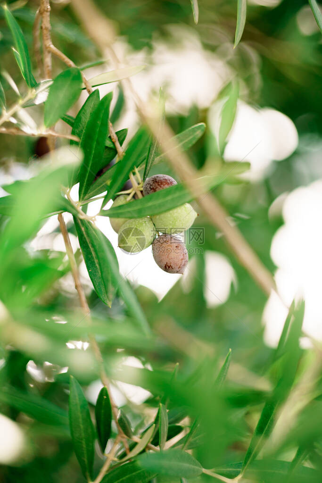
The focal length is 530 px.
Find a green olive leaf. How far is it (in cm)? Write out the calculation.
Location: (62, 95)
Edge pixels: (45, 126), (76, 67)
Size in the image = sqrt((76 - 45)^2 + (126 - 67)^2) = 67 px
True size ≈ 2.8 cm
Depth = focal length * true size / size in the image = 530 * 2.8 / 67 = 22.1 cm
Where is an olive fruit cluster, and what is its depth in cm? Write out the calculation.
Location: (155, 226)
Edge pixels: (143, 185), (175, 273)
Size in the image = sqrt((175 - 143)^2 + (273 - 185)^2) = 94 px
True size ≈ 4.5 cm
Depth = focal length * true size / size in the image = 530 * 4.5 / 94 = 25.4 cm
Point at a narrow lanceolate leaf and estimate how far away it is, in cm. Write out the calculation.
Location: (279, 387)
Edge pixels: (244, 469), (303, 305)
Size in the image = sqrt((303 - 244)^2 + (469 - 305)^2) = 174 px
True size ≈ 6.8 cm
Depth = focal length * true size / size in the image = 530 * 6.8 / 174 = 20.7 cm
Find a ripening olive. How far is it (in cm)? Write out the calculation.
Location: (175, 220)
Edge pixels: (155, 226), (196, 213)
Size in the image = sqrt((196 - 155)^2 + (226 - 213)^2) = 43 px
True size ≈ 2.0 cm
Depth = focal length * true size / size in the image = 530 * 2.0 / 43 = 24.7 cm
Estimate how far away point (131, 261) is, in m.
0.281
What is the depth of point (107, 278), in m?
0.239
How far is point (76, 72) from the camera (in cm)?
21.7
